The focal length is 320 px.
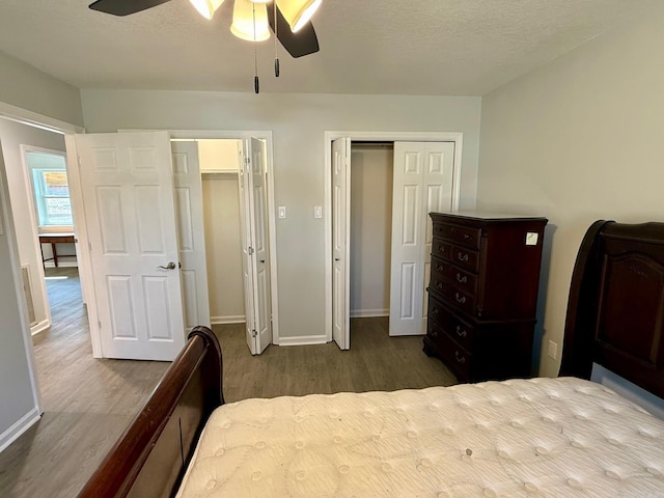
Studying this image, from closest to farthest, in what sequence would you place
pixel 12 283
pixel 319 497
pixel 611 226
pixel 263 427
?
pixel 319 497
pixel 263 427
pixel 611 226
pixel 12 283

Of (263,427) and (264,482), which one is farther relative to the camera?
(263,427)

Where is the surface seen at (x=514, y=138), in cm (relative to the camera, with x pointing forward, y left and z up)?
(271, -152, 93)

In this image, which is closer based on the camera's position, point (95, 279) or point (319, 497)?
point (319, 497)

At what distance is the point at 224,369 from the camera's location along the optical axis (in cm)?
288

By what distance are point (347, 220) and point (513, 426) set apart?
6.97 ft

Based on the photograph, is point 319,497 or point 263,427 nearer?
point 319,497

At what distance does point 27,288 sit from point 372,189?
413 centimetres

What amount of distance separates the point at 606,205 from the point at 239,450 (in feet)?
7.55

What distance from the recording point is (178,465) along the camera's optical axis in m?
1.10

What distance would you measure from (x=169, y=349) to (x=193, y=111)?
2.21 m

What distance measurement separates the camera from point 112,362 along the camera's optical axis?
3.01m

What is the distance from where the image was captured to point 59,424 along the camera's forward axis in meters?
2.21

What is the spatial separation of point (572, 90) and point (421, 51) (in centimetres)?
102

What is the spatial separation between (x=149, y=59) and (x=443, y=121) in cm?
254

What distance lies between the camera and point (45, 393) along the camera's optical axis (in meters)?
2.54

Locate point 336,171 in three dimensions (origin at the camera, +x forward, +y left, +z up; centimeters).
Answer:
(311, -4, 74)

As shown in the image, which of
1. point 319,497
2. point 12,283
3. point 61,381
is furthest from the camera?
point 61,381

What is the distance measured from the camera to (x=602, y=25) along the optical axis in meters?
1.81

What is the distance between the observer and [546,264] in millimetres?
2408

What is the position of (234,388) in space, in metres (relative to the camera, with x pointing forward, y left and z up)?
(2.62, 0.78, -1.13)

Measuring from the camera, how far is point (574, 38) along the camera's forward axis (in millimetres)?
1972

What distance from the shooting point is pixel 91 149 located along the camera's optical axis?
110 inches
